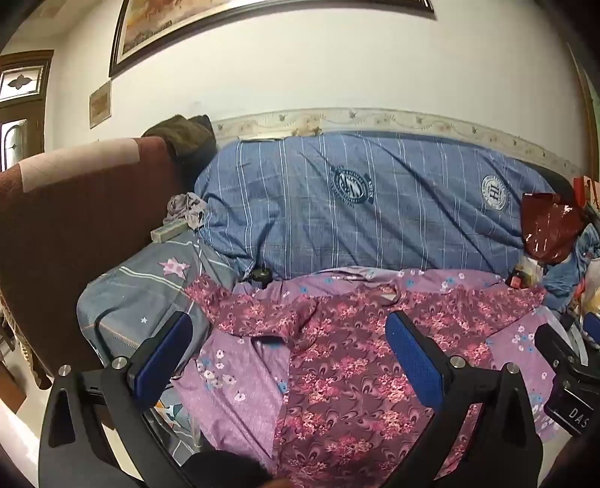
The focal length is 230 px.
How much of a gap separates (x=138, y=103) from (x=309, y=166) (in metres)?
1.253

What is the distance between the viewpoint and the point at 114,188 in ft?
1.910

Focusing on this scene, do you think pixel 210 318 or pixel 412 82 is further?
pixel 412 82

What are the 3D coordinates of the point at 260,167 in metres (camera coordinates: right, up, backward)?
(-0.103, 0.283, -0.799)

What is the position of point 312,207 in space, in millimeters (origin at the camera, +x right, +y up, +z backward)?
(76, 124, -742)

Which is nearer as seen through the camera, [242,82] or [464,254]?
[464,254]

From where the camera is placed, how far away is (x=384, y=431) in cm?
24.8

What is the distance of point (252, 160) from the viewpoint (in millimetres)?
811

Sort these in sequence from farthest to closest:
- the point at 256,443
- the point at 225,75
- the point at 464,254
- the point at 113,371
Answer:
the point at 225,75 > the point at 464,254 > the point at 256,443 > the point at 113,371

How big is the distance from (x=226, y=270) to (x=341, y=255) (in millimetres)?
362

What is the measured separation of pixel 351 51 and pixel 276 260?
1.032m

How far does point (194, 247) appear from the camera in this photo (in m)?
0.694

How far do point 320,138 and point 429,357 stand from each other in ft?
2.755

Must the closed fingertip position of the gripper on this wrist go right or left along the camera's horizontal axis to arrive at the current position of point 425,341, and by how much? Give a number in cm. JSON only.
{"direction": "right", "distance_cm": 5.6}

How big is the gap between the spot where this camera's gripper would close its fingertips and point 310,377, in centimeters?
31.5

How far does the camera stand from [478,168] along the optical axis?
0.625m

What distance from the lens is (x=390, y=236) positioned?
689mm

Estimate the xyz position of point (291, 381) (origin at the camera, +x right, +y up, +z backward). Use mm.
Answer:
(5, -247, -369)

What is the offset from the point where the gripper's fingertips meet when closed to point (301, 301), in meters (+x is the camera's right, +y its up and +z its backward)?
(0.031, -0.098, -0.406)

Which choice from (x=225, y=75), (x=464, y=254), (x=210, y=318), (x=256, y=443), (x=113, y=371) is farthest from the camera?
(x=225, y=75)

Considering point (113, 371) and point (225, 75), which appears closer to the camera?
point (113, 371)

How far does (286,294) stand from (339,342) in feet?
0.703

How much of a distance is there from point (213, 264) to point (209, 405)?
42.2 cm

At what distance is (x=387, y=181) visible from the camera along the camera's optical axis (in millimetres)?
693

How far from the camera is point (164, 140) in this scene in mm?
776

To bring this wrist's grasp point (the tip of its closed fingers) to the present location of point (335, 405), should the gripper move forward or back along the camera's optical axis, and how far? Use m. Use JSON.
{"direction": "forward", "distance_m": 0.180}

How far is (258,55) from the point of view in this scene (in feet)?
2.826
